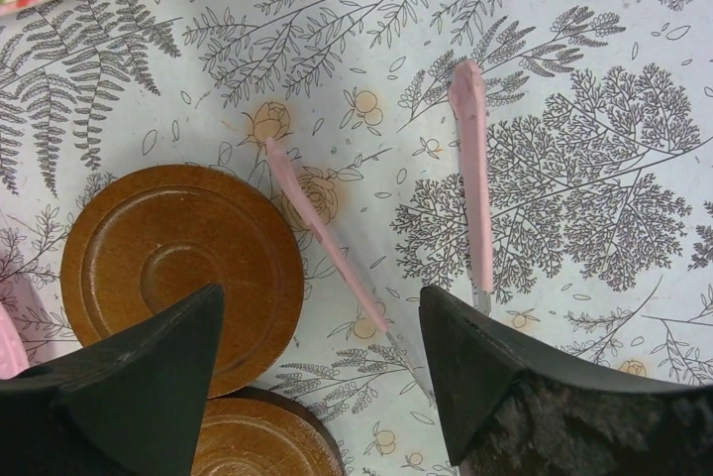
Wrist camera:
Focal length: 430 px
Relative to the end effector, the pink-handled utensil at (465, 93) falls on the right.
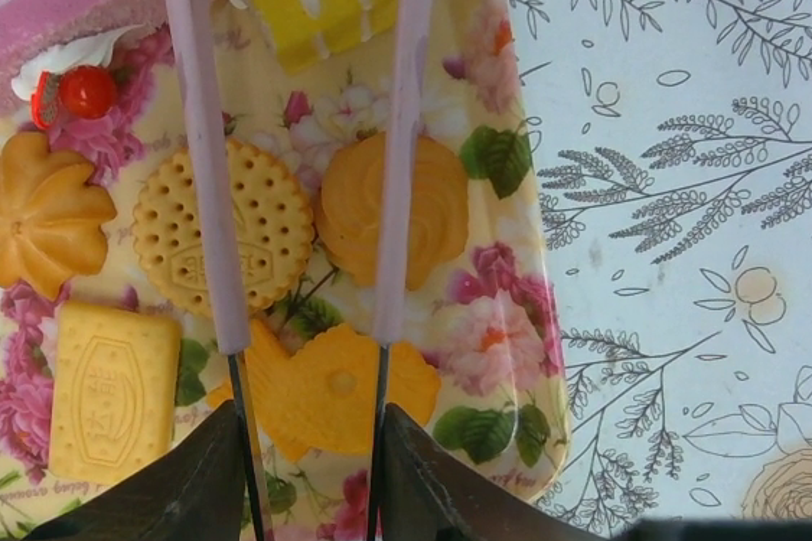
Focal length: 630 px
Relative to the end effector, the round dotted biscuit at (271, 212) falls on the left.
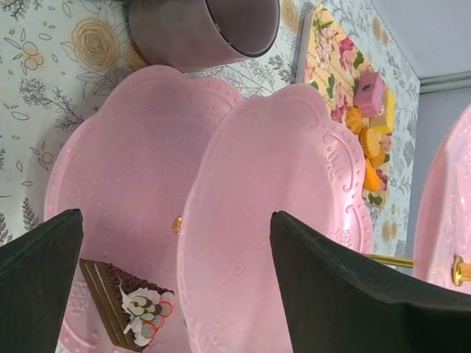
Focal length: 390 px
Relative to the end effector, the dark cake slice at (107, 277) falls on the left.
